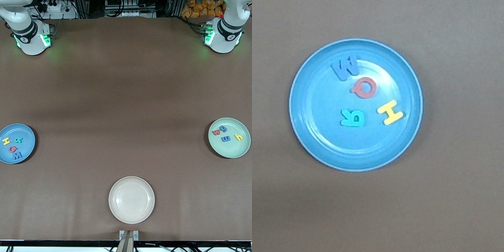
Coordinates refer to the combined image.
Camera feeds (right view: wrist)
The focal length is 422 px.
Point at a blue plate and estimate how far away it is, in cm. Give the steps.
Pixel: (315, 134)
Endpoints: (289, 98), (423, 112)
Apparent size = √((423 - 289)² + (112 - 98)²) = 135 px
Physical size ≈ 20.0 cm
Depth = focal length × physical size / apparent size = 422 × 20.0 / 135 = 62.5 cm
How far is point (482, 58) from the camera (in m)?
0.642
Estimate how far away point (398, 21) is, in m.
0.637
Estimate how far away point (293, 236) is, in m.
0.661
